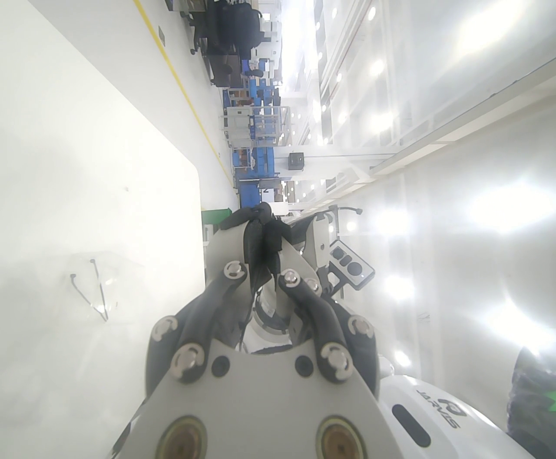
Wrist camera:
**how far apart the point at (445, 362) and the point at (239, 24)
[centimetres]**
668.5 centimeters

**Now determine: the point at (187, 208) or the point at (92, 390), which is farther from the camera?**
the point at (187, 208)

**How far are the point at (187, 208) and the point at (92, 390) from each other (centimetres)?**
49.0 centimeters

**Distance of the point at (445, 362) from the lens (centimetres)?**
366.4 centimeters

